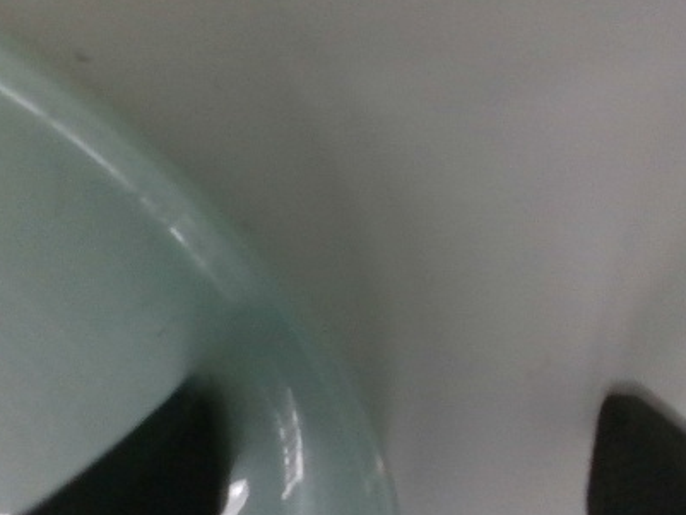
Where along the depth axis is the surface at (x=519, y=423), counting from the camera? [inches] 4.9 inches
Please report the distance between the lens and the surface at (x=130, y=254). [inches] 4.3 inches
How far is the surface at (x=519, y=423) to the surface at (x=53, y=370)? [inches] 2.9 inches
